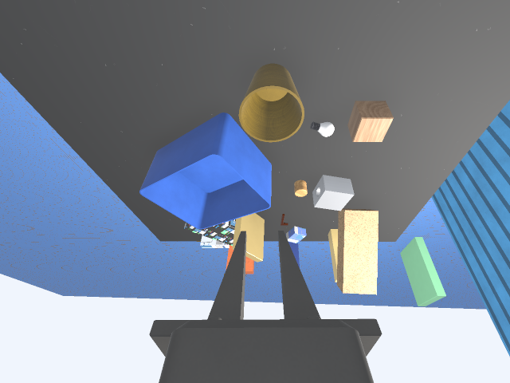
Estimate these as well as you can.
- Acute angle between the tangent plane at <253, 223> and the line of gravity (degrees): 0
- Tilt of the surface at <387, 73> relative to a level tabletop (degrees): 0
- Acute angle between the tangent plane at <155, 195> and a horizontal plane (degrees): 90
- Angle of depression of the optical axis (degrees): 37
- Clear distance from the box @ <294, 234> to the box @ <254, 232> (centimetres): 9
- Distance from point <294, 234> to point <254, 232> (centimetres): 13
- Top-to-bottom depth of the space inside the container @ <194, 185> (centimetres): 10
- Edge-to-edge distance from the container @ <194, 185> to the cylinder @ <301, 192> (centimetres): 7
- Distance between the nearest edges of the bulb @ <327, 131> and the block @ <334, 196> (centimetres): 11
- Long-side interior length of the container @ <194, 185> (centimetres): 18
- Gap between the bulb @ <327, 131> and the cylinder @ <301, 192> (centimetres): 13
